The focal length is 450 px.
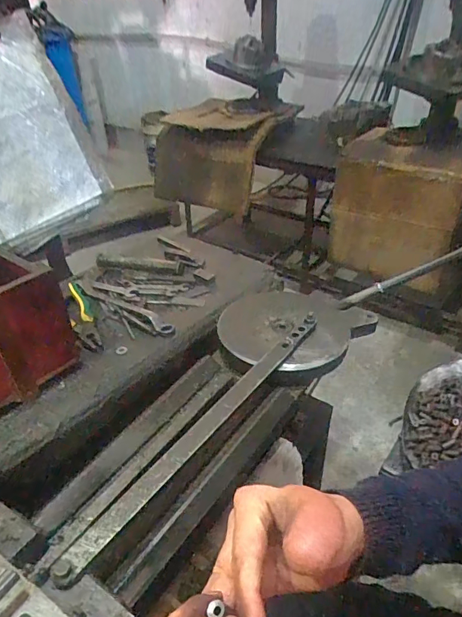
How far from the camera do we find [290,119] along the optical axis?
90.39 inches

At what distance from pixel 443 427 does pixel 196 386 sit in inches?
15.53

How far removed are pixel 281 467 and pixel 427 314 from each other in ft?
5.214

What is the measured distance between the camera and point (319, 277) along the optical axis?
7.833 ft

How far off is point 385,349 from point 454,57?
1109mm

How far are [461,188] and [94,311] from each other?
1407 millimetres

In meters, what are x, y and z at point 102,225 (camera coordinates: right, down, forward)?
(-0.261, -0.164, 0.940)

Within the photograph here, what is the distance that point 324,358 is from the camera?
62.2 centimetres

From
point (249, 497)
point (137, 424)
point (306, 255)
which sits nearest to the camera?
point (249, 497)

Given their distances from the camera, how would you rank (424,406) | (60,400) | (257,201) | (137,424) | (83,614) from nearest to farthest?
(83,614), (137,424), (60,400), (424,406), (257,201)

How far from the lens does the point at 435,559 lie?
334 mm

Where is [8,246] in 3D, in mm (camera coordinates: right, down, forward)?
(-392, -105, 803)

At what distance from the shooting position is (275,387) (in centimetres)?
59.0

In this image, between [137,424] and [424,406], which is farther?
[424,406]

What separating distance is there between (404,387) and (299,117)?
1441 mm

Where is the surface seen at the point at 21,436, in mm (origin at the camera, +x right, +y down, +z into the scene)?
(-276, 169, 571)

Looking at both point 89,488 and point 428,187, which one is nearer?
point 89,488

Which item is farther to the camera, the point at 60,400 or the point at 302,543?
the point at 60,400

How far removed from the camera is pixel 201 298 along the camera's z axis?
81.1cm

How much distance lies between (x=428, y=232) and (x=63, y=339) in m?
1.560

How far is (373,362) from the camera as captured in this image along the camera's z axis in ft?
6.219

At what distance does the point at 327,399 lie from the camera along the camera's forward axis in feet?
5.780

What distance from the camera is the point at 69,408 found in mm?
613
